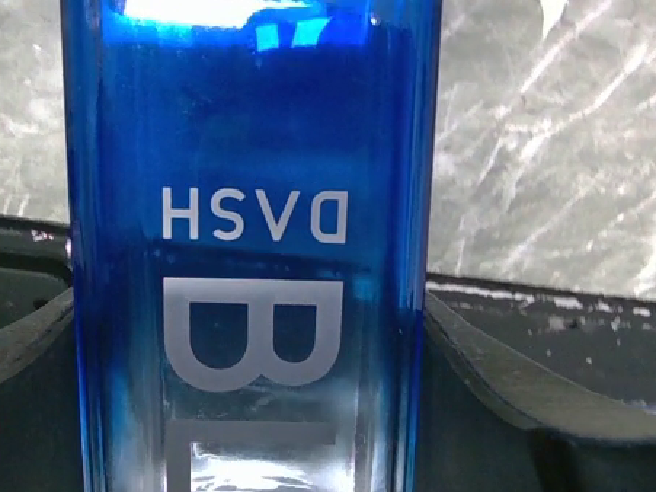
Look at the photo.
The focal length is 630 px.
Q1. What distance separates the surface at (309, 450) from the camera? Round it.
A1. The surface at (309, 450) sits about 11 centimeters away.

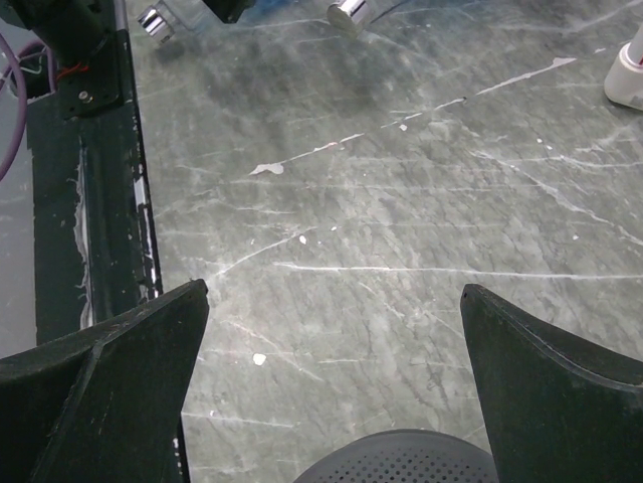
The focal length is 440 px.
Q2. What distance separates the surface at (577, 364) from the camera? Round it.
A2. The surface at (577, 364) sits about 8 centimeters away.

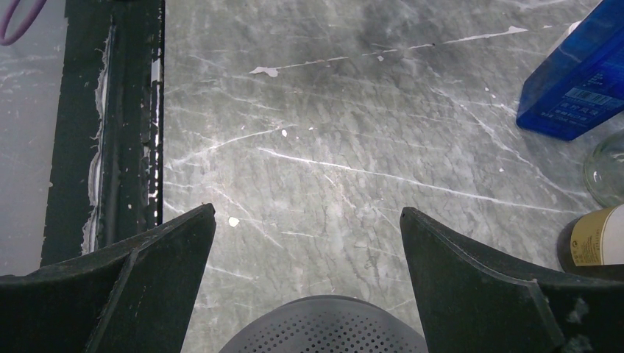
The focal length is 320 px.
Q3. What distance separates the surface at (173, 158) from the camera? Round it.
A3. The surface at (173, 158) sits about 34 centimeters away.

